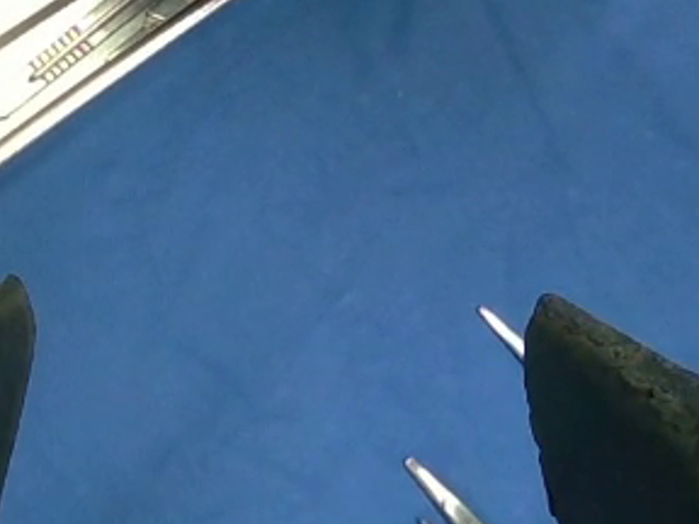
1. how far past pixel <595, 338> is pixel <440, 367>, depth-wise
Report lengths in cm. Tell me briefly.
Pixel <440, 367> sits 21.6 centimetres further back.
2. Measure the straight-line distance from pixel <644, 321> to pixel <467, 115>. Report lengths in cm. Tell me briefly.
Best guess: 10.7 centimetres.
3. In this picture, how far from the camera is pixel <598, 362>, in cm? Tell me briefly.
Approximately 11.7 centimetres.
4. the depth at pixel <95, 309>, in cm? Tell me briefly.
28.9 centimetres, roughly.
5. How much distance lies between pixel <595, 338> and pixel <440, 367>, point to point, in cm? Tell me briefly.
roughly 21.8 centimetres
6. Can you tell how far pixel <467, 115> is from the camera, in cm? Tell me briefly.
It's roughly 34.8 centimetres from the lens.
